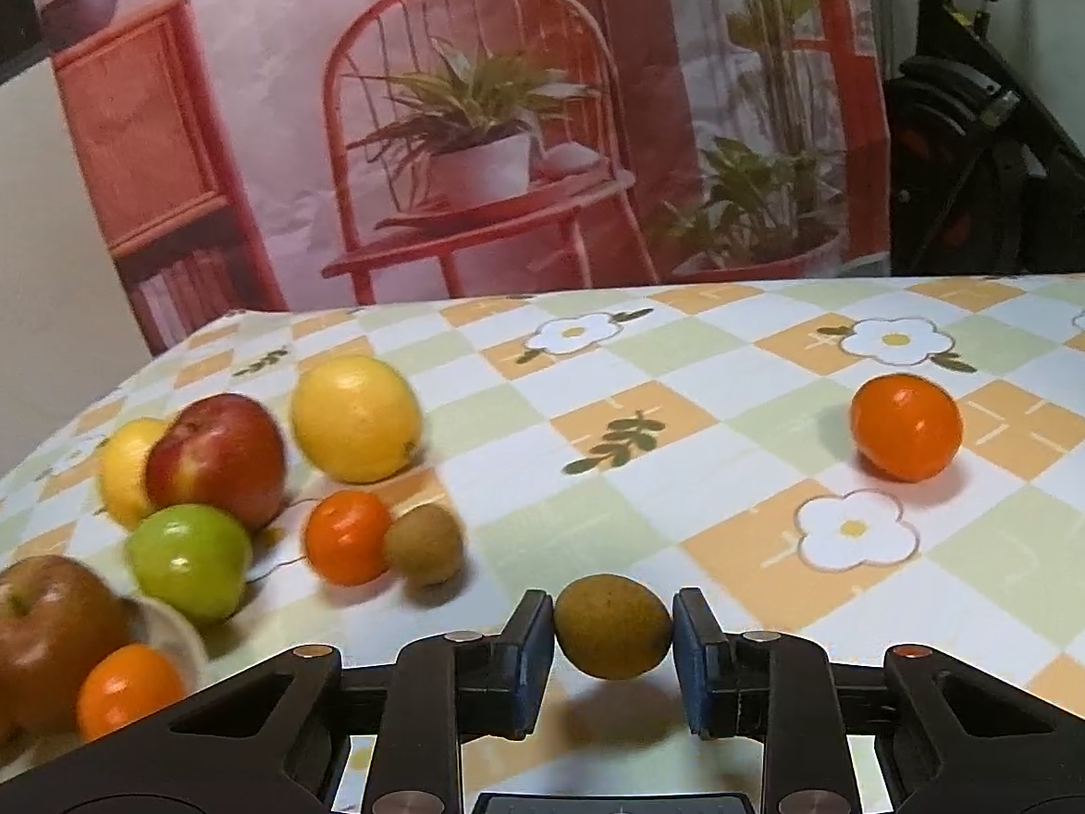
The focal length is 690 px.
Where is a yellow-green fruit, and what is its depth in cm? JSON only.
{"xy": [610, 622], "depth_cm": 13.5}
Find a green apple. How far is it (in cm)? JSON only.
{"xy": [190, 555], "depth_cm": 20.9}
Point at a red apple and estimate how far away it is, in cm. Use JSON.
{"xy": [220, 454], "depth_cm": 24.6}
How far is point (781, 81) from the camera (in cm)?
98.2
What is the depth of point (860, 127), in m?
1.062
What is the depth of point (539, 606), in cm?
13.2
